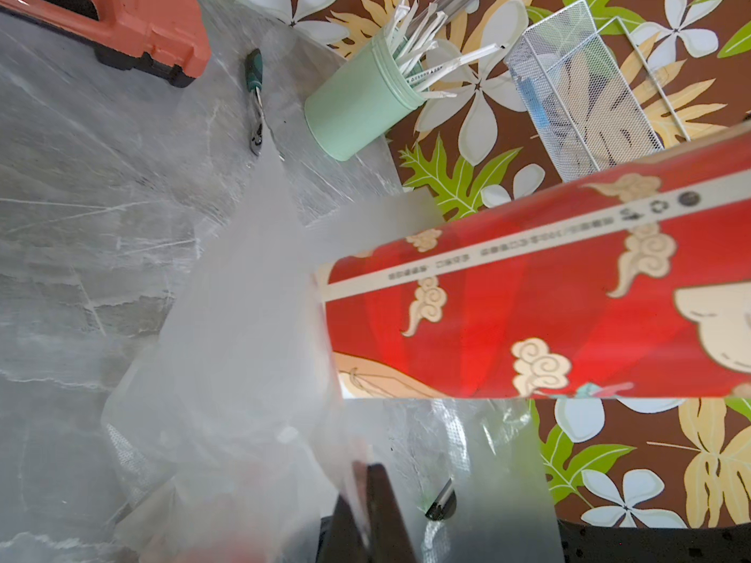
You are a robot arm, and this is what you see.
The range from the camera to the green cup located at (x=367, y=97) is 48 cm.
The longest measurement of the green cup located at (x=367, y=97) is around 15 cm.
